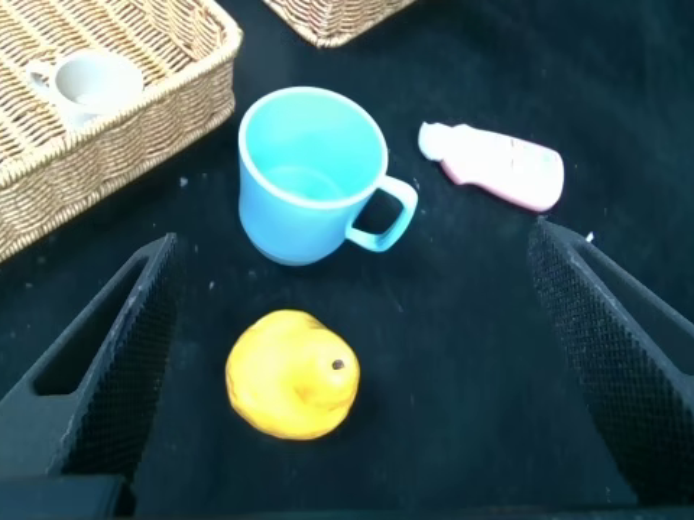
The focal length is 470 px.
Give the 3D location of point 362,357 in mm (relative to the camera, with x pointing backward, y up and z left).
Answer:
(-304, -63, -9)

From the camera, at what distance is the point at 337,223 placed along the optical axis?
26.1 centimetres

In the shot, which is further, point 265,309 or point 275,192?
point 265,309

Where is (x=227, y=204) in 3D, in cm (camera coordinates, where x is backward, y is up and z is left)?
(-32.5, 3.9, 8.4)

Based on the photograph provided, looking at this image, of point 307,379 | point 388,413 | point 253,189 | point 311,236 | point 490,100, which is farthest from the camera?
point 490,100

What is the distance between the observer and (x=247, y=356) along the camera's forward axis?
0.792ft

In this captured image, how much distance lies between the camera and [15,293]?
0.265 metres

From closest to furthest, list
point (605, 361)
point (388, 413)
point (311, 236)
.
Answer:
point (605, 361) → point (311, 236) → point (388, 413)

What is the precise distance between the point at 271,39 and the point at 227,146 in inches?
4.85

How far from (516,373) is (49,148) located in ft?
1.044

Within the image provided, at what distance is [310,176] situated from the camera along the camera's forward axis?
32.3 cm

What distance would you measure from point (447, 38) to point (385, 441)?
1.234 ft

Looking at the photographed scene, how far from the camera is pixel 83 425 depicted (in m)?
0.066

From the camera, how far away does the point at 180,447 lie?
255mm

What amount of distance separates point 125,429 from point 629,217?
444 mm

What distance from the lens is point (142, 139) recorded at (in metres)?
0.293

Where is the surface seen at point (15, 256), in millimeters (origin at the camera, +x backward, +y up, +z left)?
(-273, 2, 204)

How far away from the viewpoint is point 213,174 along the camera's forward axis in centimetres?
33.2

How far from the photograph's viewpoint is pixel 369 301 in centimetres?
32.2

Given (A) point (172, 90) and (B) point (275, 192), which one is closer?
(B) point (275, 192)

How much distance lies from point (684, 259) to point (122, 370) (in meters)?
0.464

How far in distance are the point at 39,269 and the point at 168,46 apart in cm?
19.9
